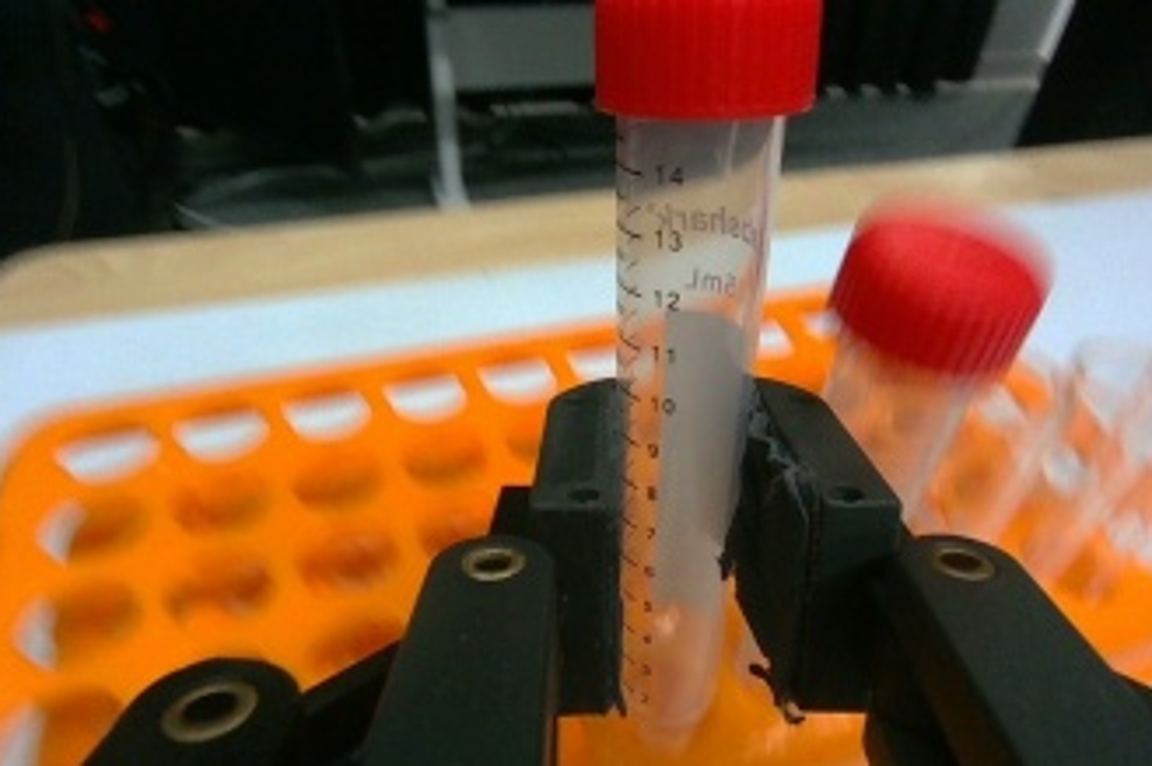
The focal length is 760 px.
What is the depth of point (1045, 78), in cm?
133.1
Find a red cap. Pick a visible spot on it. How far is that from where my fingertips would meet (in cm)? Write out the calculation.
Where the fingertips would meet: at (674, 471), depth ~ 11.4 cm
Red cap: at (698, 61), depth ~ 6.5 cm
Ahead = object depth - fingertip depth = 6.5 - 11.4 = -4.9 cm
Right of the fingertips ~ -0.2 cm
Down from the fingertips ~ -3.8 cm
Straight-line distance = sqrt(ahead**2 + right**2 + down**2) = sqrt((-4.9)**2 + (-0.2)**2 + (-3.8)**2) = 6.2 cm
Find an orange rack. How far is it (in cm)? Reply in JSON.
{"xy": [218, 522], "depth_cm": 15.3}
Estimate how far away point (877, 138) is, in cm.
208.7
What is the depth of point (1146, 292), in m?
0.333
